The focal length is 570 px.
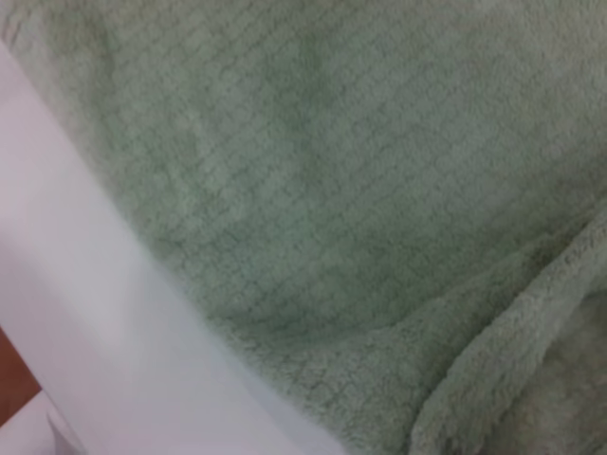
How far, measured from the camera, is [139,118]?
268mm

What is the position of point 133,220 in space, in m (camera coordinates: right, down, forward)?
(-0.080, -0.004, 0.262)

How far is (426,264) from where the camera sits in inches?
9.82

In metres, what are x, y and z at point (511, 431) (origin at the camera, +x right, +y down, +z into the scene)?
(0.081, 0.082, 0.234)

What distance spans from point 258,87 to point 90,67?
3.10 inches

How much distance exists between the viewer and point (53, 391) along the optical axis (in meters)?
0.264

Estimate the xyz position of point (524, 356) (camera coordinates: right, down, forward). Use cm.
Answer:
(8.6, 5.1, 23.2)

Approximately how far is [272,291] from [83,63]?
0.457 ft

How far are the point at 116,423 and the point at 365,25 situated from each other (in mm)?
215

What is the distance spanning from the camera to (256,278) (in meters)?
0.253

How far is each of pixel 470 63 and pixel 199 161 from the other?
132 mm

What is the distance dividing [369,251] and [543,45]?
124mm

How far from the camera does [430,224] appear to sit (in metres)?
0.252

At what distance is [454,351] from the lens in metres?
0.237

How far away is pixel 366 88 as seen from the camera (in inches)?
10.52

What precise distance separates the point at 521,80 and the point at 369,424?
0.165 m

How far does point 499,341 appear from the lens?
0.231 meters

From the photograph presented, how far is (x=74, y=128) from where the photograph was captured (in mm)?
267
